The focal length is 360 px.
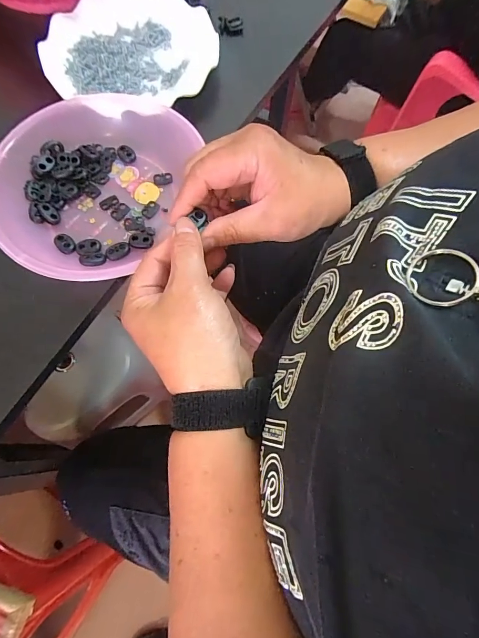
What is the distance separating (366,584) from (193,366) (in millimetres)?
125

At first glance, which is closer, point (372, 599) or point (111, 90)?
point (372, 599)

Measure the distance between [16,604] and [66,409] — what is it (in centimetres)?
30.6

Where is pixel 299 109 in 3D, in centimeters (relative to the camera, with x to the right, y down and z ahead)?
(20.3, -70.4, 120.8)

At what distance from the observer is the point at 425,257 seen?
6.66 inches

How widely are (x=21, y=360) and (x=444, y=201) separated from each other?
1020 mm

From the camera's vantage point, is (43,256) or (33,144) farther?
(33,144)

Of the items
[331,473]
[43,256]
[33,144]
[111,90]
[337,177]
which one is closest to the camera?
[331,473]

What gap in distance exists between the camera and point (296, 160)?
0.24m

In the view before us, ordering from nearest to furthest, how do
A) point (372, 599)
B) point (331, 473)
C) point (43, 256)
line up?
point (372, 599) < point (331, 473) < point (43, 256)

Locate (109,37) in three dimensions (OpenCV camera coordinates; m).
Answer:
(-0.147, -0.317, 0.403)

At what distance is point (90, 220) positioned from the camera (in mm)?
336

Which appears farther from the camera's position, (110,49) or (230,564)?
(110,49)

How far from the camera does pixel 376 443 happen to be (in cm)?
13.5

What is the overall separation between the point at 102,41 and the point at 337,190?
339mm

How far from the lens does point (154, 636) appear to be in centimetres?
77.0

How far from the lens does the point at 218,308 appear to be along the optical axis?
0.702 feet

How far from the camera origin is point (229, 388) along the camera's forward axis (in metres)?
0.21

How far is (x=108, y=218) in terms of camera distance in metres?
0.34

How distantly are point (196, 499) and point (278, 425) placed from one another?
59mm

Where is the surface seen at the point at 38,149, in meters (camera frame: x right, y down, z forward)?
(-0.190, -0.160, 0.336)

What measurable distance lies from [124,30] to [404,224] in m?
0.42

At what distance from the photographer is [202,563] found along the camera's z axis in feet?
0.61
